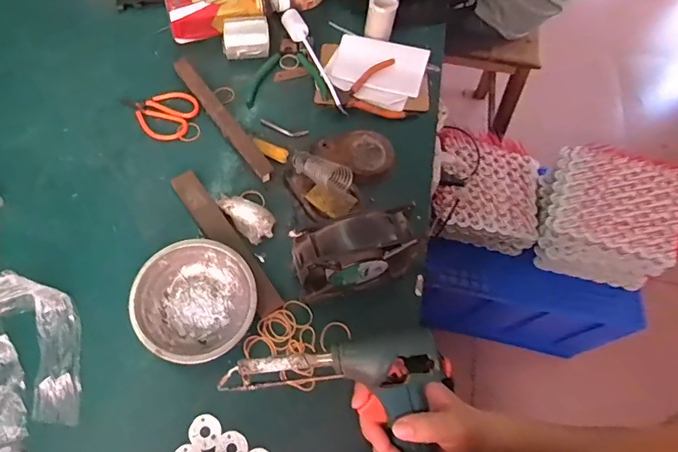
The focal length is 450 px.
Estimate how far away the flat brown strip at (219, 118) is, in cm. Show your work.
Opposite edges: (175, 61), (270, 176)
Actual size ≈ 20.5 cm
Apparent size = √((270 - 175)² + (176 - 61)²) = 149 px
Depth = focal length · actual size / apparent size = 450 · 20.5 / 149 = 61.9 cm
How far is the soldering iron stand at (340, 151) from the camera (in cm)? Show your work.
Opposite edges: (291, 193), (392, 145)
Actual size ≈ 13.7 cm
Apparent size = √((392 - 291)² + (193 - 145)²) = 112 px
Depth = focal length · actual size / apparent size = 450 · 13.7 / 112 = 55.0 cm
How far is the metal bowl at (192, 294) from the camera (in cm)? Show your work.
Opposite edges: (128, 301), (257, 301)
Actual size ≈ 13.8 cm
Apparent size = 257 - 128 = 129 px
Depth = focal length · actual size / apparent size = 450 · 13.8 / 129 = 48.1 cm
